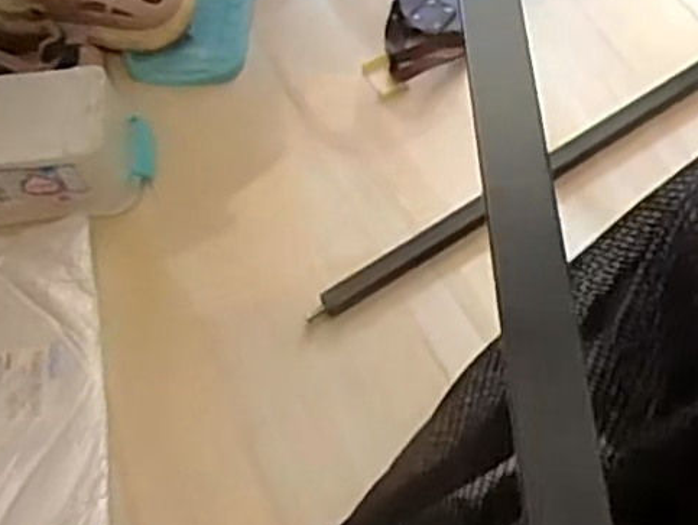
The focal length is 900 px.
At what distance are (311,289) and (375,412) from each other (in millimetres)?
133

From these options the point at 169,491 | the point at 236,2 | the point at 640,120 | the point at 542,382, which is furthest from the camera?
the point at 236,2

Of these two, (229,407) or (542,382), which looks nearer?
(542,382)

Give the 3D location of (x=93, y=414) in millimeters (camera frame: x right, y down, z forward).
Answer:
(-224, 133, 802)

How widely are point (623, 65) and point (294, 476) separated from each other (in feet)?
1.810

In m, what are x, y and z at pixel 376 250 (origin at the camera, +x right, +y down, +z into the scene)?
(0.026, -0.011, 0.843)

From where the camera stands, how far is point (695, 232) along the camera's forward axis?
0.318m

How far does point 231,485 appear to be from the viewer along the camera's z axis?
2.502 ft

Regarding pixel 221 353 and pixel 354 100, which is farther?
pixel 354 100

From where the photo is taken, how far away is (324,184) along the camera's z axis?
0.908m

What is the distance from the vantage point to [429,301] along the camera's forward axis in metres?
0.825

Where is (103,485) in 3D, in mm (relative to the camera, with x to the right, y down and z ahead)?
(-206, 187, 769)

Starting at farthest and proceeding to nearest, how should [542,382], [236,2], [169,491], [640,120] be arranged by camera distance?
[236,2] > [640,120] > [169,491] > [542,382]

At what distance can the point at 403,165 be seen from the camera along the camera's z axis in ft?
2.931

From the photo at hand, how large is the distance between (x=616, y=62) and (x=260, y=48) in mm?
385

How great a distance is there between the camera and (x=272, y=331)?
2.719ft

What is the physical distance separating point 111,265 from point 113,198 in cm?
7.3

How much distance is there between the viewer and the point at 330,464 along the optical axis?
2.503 ft

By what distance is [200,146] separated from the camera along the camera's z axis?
936 millimetres

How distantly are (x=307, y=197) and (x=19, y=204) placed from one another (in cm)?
27.9

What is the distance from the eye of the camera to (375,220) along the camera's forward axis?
867mm

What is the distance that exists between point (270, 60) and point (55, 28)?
0.224 meters
